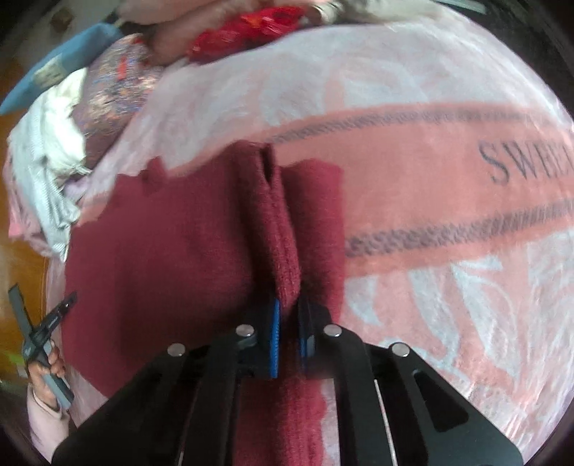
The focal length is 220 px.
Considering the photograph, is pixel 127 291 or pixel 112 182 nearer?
pixel 127 291

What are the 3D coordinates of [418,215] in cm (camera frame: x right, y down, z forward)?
(8.8, -1.4, 13.0)

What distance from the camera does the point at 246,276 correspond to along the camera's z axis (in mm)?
128

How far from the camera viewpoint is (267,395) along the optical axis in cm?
9.6

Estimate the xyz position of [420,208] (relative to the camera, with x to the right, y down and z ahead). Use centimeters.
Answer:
(9.0, -1.9, 13.0)

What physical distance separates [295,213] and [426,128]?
0.139 metres

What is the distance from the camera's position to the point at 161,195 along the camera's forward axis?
0.194m

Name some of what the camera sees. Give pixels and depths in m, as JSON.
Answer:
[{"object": "sweater", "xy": [319, 215], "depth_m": 0.123}, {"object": "blanket", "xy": [448, 251], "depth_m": 0.116}]

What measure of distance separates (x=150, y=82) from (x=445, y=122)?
2.291 feet

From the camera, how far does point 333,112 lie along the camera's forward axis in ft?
0.588

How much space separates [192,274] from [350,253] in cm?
10.7

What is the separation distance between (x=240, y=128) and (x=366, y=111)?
13.2 centimetres

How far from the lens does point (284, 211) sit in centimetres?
12.6

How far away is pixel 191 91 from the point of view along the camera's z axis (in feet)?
1.036

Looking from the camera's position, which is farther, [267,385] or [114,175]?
[114,175]

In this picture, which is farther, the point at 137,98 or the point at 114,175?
the point at 137,98

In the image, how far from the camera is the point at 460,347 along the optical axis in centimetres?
9.4

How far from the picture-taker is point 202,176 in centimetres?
17.2
